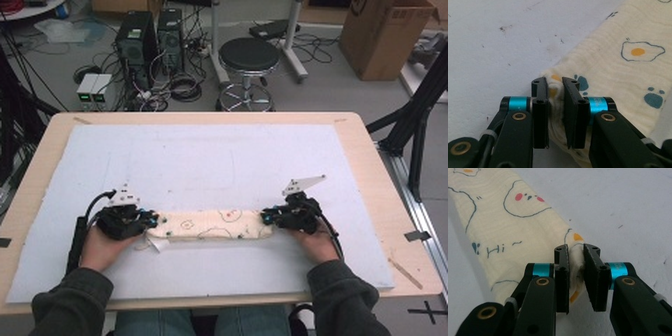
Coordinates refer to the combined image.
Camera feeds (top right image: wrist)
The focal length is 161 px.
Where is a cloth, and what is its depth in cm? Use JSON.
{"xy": [621, 69], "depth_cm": 11.8}
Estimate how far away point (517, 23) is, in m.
0.16
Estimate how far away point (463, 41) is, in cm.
14.6
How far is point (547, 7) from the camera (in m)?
0.18
